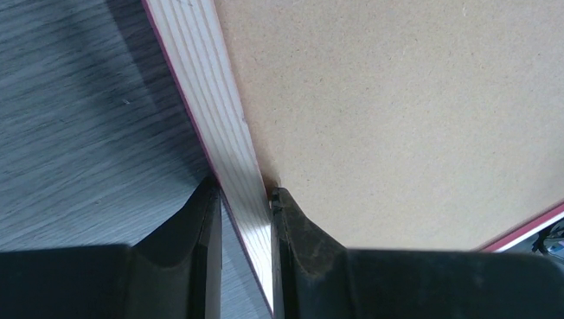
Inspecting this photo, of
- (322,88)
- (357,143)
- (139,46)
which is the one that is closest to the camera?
(139,46)

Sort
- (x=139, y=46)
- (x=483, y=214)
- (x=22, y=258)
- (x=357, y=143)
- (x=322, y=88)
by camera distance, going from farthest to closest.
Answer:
(x=483, y=214) → (x=357, y=143) → (x=322, y=88) → (x=139, y=46) → (x=22, y=258)

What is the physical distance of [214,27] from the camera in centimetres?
10.1

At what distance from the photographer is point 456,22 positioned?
0.142m

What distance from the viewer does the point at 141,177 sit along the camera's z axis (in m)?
0.132

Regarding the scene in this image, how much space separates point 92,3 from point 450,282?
9.8 cm

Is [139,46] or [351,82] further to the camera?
[351,82]

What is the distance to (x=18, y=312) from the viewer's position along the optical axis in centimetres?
3.0

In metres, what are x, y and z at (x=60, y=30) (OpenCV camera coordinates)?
(-0.057, -0.033, 0.090)

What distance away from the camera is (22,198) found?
0.115 meters

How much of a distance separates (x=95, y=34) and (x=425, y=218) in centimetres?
21.4

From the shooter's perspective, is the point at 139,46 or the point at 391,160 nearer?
the point at 139,46

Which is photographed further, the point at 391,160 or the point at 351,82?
the point at 391,160

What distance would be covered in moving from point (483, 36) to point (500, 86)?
0.040 m

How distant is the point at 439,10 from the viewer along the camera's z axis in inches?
5.28

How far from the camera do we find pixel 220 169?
0.434 feet

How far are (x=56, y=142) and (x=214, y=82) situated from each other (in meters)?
0.052

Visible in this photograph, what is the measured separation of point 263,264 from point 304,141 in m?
0.071

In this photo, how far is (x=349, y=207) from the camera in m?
0.195

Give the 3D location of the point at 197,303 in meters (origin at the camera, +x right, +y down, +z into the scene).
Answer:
(-0.020, 0.034, 0.089)

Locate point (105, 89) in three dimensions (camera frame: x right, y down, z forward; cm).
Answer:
(-5.2, -2.1, 10.5)

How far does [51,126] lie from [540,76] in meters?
0.218

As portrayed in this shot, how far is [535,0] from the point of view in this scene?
153 millimetres
